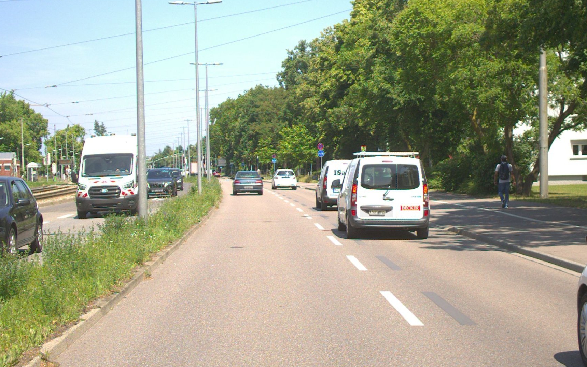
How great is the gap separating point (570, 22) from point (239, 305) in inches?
560

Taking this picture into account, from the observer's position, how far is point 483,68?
44815mm

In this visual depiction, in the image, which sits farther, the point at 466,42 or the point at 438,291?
the point at 466,42

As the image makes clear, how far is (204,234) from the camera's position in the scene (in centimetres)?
2661

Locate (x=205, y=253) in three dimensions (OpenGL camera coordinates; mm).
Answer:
(-1586, -1243, -20984)

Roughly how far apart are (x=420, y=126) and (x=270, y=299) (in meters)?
63.8

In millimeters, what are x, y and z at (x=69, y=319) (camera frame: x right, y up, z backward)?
(-2008, -1211, -10497)

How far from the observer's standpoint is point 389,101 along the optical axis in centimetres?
6701

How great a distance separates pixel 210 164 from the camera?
51.0 metres

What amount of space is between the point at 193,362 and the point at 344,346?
142 cm

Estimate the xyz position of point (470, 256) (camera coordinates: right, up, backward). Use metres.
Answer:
(3.09, -1.26, -20.45)

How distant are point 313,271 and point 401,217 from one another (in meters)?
6.78

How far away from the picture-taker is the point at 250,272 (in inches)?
668

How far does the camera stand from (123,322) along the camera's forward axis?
11.7m

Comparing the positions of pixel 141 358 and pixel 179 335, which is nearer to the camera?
pixel 141 358

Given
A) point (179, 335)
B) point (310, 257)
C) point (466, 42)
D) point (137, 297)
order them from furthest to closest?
point (466, 42) > point (310, 257) > point (137, 297) > point (179, 335)

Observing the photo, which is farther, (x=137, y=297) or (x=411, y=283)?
(x=411, y=283)

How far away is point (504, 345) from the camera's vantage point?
10085 mm

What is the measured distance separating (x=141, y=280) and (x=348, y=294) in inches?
104

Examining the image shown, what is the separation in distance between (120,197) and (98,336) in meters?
27.6

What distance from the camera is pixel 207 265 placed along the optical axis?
60.4 feet

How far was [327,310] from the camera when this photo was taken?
41.0ft

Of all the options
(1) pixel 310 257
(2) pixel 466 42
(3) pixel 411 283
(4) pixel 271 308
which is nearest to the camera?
(4) pixel 271 308
